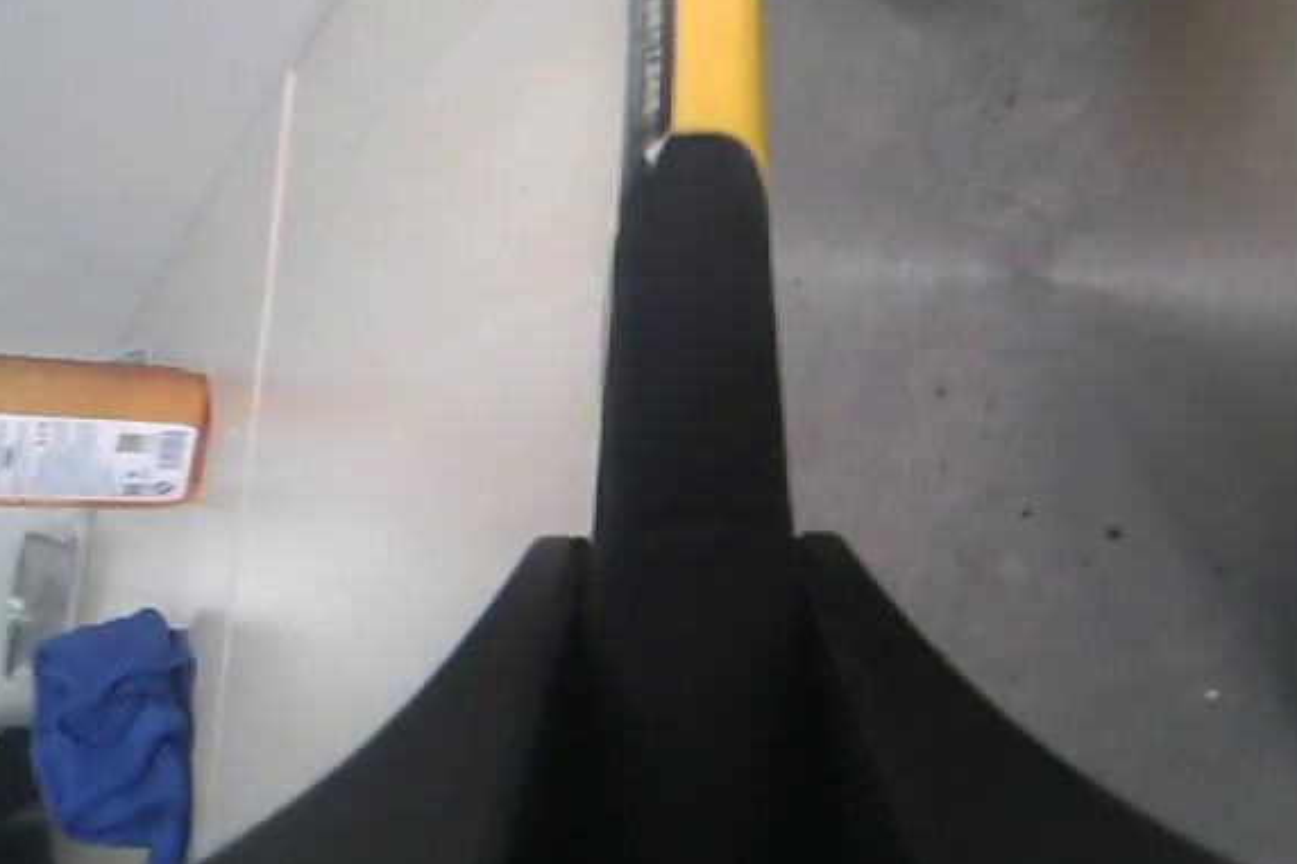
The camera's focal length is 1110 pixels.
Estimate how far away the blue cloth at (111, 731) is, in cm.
71.4
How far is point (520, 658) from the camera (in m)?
0.09
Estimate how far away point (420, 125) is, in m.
0.45
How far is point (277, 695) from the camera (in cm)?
52.3
